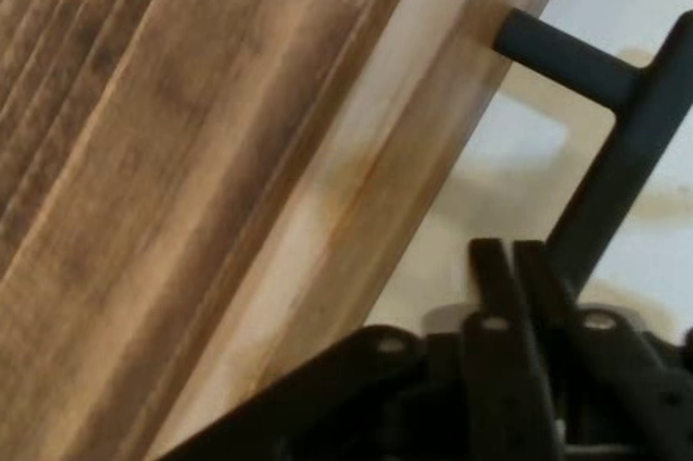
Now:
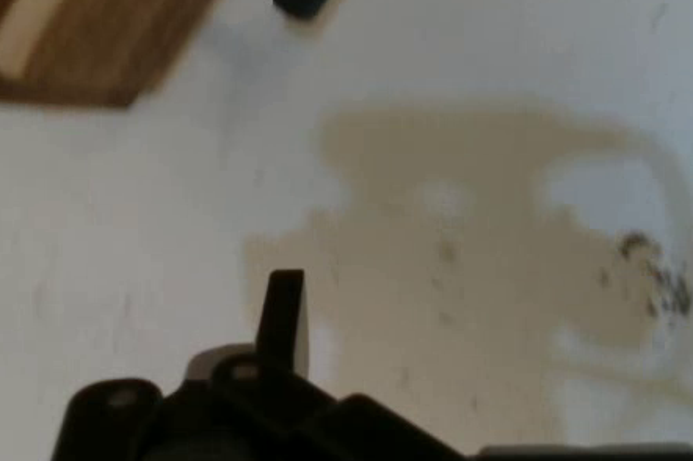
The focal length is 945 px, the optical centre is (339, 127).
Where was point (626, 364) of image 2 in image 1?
out of view
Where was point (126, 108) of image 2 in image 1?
out of view
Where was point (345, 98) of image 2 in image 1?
out of view
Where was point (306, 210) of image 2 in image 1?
out of view
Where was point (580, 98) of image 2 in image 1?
out of view
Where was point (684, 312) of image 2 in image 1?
out of view
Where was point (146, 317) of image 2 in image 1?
out of view
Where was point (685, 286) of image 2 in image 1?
out of view
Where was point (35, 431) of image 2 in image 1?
out of view
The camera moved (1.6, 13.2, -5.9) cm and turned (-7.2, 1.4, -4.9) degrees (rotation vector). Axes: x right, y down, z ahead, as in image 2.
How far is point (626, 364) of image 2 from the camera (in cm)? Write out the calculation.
Match in image 1: out of view, so can't triangulate
Estimated depth: about 37.4 cm
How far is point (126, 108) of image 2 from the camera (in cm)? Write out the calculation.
Match in image 1: out of view, so can't triangulate
Estimated depth: about 42.7 cm
